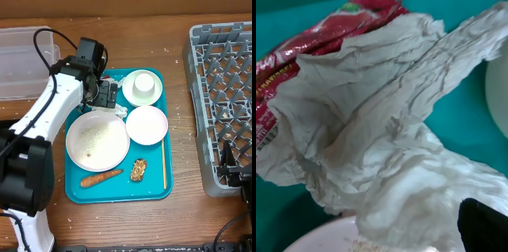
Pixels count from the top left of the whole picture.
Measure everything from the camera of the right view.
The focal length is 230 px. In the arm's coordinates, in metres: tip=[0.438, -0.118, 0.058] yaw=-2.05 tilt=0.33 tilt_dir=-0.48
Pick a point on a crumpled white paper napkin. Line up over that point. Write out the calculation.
Crumpled white paper napkin: pixel (392, 148)
Spot straight below the gripper: (349, 181)
Gap right in the picture ≈ 0.023 m
Gap up in the picture ≈ 0.019 m
Picture right, in the arm's axes = (cos(yaw), sin(yaw)) = (cos(-2.05), sin(-2.05)) = (-0.461, -0.887)
Picture up, in the arm's axes = (-sin(yaw), cos(yaw)) = (0.887, -0.461)
Move = gap right · picture right + gap up · picture up = 0.023 · (-0.461, -0.887) + 0.019 · (0.887, -0.461) = (0.006, -0.029) m
Target = tip + move = (0.438, -0.118) + (0.006, -0.029) = (0.444, -0.147) m
Distance to move = √(0.006² + (-0.029)²) = 0.030 m
Lined up before moving (within 0.02 m)? 0.030 ≥ 0.02, so no
